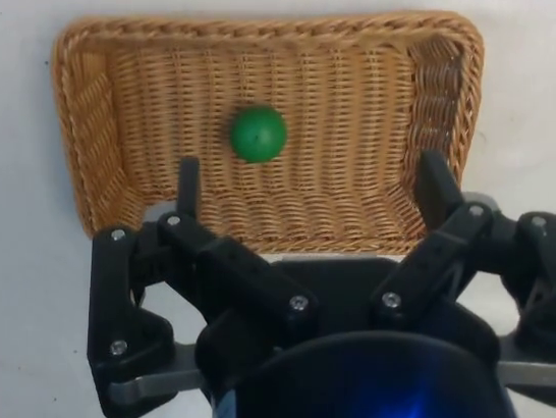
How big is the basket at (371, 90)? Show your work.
Physical size ≈ 29.6 cm
Edges: (65, 139), (473, 131)
Size in pixels = √((473 - 65)² + (139 - 131)²) = 408 px
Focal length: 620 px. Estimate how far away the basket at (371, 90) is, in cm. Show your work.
Depth = focal length × physical size / size in pixels = 620 × 29.6 / 408 = 45.0 cm
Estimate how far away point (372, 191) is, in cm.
54.0
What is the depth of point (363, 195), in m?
0.541
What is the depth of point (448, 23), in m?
0.415
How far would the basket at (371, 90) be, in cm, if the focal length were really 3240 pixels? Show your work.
Depth = focal length × physical size / size in pixels = 3240 × 29.6 / 408 = 235.1 cm
